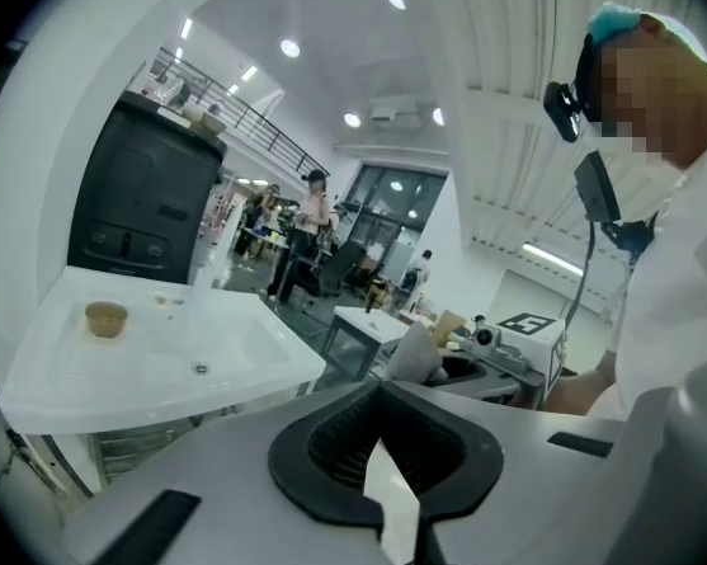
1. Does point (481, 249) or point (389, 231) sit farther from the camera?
point (389, 231)
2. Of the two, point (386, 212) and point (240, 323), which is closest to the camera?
point (240, 323)
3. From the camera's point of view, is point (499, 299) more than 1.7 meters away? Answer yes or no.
Yes
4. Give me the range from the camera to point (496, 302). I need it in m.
3.52
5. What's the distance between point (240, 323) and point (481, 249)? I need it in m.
4.54
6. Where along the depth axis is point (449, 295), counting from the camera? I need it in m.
3.99
